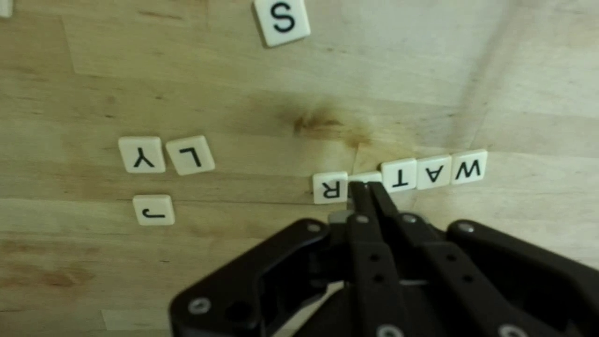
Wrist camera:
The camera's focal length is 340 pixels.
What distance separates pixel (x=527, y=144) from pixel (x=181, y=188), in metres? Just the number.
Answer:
0.187
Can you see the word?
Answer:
yes
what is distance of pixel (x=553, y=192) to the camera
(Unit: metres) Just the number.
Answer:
0.206
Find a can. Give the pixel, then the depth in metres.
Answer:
not found
